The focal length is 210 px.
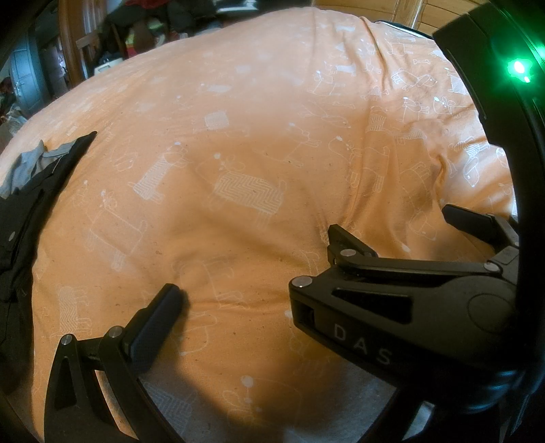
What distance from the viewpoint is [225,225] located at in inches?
4.97

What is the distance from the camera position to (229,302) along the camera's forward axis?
110mm

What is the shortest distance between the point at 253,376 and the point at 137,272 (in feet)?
0.310

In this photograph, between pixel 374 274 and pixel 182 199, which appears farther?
pixel 182 199

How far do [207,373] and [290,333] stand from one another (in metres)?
0.051

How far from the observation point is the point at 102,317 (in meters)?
0.096

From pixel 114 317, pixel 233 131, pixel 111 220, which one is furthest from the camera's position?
pixel 233 131

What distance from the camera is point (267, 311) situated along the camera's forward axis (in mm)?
109

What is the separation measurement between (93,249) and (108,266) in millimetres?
22

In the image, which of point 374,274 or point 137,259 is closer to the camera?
point 374,274

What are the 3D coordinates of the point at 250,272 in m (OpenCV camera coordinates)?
(-0.011, 0.026, 0.118)

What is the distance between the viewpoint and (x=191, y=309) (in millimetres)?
108

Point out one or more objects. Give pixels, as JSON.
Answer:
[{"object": "dark garment", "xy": [30, 190]}]

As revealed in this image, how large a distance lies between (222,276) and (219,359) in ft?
0.156

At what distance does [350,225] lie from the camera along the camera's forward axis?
0.420ft

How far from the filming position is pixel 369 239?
12.4cm

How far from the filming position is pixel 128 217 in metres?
0.126

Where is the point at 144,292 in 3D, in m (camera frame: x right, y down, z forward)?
(-0.078, 0.041, 0.109)
